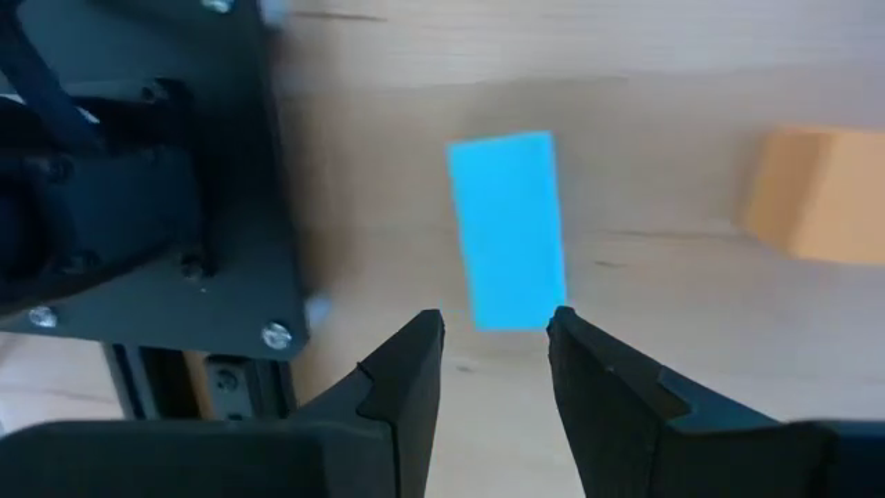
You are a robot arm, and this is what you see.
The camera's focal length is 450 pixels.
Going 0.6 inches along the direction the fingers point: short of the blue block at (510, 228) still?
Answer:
yes
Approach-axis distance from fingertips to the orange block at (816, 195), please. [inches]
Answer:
roughly 0.5 inches
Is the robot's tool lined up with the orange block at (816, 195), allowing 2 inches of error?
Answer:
no
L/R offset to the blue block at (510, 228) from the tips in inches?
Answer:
right 0.4 inches
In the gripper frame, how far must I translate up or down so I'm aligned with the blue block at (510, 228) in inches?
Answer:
up 0.6 inches
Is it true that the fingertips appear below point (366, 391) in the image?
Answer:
no
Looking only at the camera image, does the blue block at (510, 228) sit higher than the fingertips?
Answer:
yes
